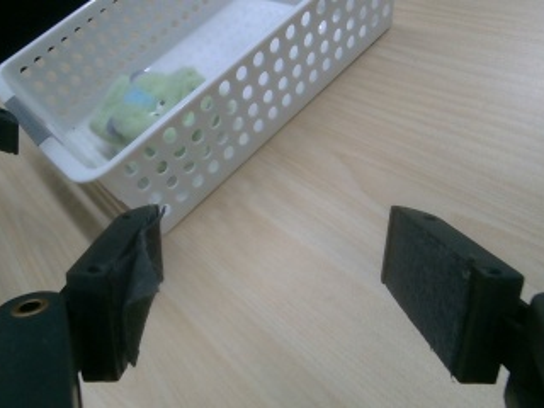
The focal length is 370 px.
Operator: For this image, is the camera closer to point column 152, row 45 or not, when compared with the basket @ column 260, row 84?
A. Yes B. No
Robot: B
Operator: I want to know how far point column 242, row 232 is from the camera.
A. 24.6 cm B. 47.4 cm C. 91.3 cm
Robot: A
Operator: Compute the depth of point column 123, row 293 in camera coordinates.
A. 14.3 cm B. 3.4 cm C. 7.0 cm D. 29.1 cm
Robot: C
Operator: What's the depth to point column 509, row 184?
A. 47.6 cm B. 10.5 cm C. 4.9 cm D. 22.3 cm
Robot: D
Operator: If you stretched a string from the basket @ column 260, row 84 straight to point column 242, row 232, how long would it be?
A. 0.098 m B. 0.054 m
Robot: A
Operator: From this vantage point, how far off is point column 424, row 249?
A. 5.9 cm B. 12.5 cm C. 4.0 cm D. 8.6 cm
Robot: D
